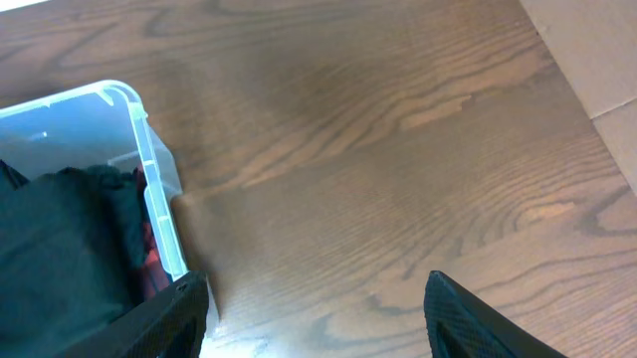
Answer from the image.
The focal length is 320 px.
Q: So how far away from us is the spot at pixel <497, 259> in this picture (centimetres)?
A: 41.3 centimeters
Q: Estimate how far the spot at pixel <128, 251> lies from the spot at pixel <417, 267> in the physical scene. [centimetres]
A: 32.6 centimeters
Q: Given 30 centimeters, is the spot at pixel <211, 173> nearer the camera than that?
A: No
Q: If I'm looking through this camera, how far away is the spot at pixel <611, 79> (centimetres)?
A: 43.6 centimeters
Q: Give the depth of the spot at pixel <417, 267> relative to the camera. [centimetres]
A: 40.4 centimeters
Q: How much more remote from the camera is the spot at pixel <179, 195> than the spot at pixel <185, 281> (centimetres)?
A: 32.3 centimeters
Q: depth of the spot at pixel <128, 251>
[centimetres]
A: 31.5 centimeters
